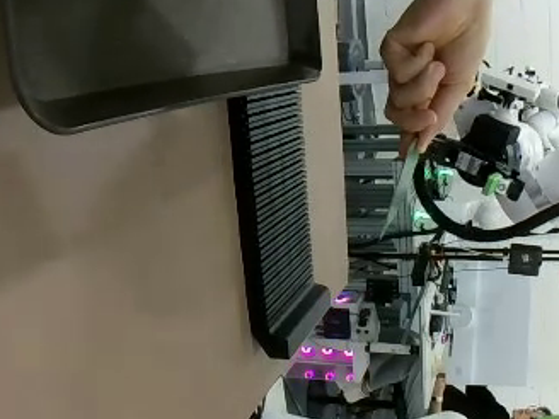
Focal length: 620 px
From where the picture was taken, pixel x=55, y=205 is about 434 mm away.
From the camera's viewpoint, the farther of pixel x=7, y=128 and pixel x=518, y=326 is pixel x=518, y=326.
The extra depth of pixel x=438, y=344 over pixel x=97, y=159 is 2332 mm.
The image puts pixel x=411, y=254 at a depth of 2605 mm.
